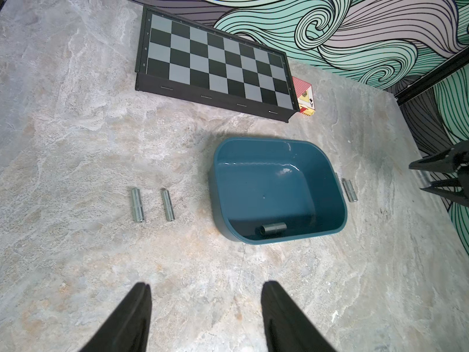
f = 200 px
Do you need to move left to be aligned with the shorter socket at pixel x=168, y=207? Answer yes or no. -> yes
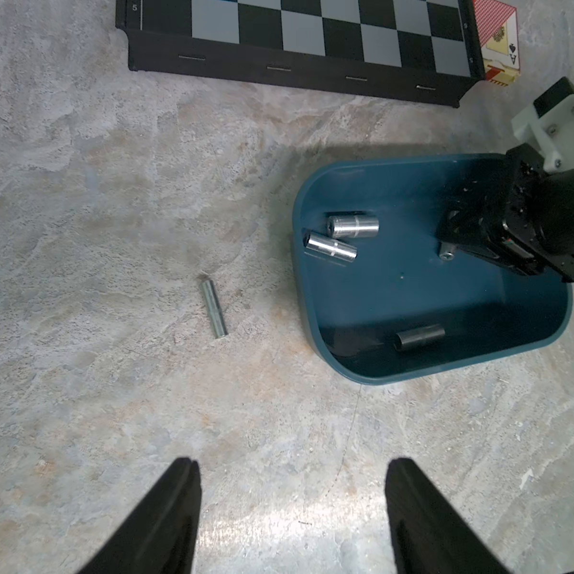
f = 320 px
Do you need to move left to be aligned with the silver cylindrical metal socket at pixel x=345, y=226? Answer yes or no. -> no
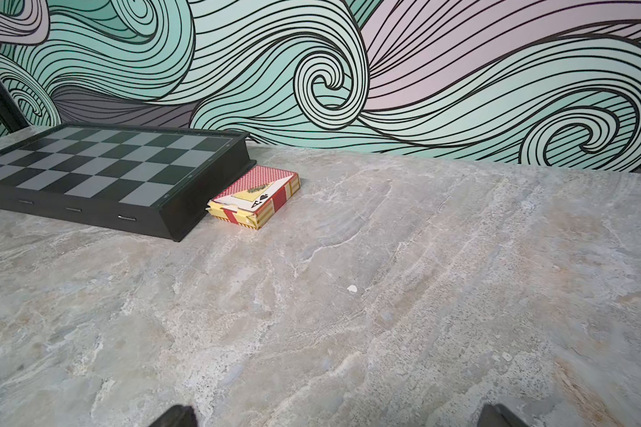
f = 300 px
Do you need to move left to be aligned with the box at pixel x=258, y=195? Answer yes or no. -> yes
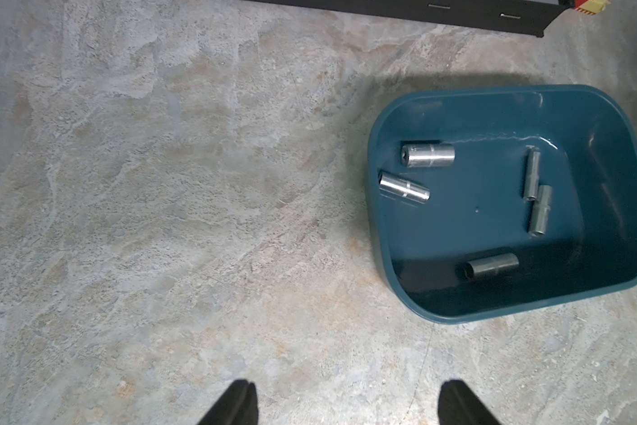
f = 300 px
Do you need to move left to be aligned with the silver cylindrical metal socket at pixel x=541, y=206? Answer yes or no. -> no
